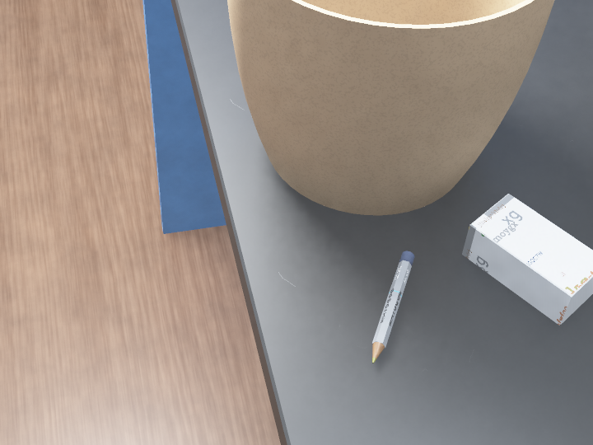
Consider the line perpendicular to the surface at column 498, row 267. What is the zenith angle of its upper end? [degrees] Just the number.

90

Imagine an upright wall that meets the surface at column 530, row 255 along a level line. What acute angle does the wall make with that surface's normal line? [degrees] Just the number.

0

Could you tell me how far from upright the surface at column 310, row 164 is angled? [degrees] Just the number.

14

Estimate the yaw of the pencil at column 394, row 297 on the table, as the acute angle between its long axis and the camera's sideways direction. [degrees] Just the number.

72

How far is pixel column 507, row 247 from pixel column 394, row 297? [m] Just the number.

0.09

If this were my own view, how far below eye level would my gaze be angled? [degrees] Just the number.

48

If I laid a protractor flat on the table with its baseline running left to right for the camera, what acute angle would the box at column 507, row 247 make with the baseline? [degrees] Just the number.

45

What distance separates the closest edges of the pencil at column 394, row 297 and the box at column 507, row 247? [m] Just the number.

0.04

